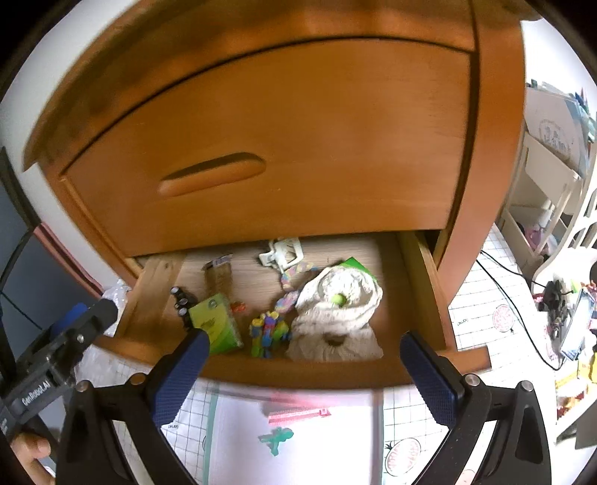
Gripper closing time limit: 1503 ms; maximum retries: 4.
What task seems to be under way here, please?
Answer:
Sorting small items in a drawer
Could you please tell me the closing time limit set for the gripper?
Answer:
1503 ms
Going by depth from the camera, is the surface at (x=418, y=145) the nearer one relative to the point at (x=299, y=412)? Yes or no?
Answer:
yes
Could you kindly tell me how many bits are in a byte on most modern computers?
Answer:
Eight bits
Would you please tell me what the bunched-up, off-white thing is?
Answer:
It looks like a crumpled piece of fabric.
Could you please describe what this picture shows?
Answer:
A hand-held gripper is held in front of a wooden cabinet, with small items in its open lower compartment and more on the white surface below.
